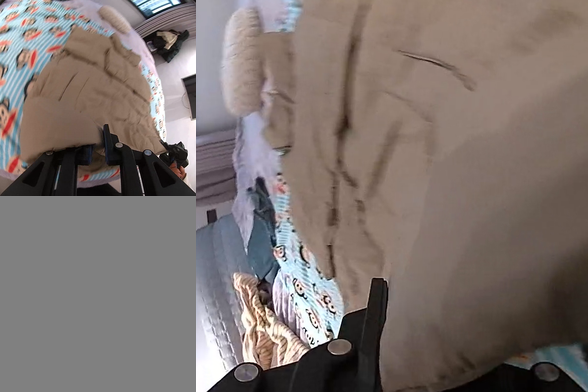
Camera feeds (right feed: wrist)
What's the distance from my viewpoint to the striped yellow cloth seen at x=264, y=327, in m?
1.091 meters
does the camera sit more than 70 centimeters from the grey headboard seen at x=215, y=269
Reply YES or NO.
YES
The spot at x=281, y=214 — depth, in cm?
81.6 centimeters
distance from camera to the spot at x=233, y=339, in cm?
128.6 centimeters
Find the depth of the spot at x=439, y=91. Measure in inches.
7.2 inches
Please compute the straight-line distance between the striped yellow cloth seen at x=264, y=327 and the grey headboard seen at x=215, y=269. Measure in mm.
709 millimeters
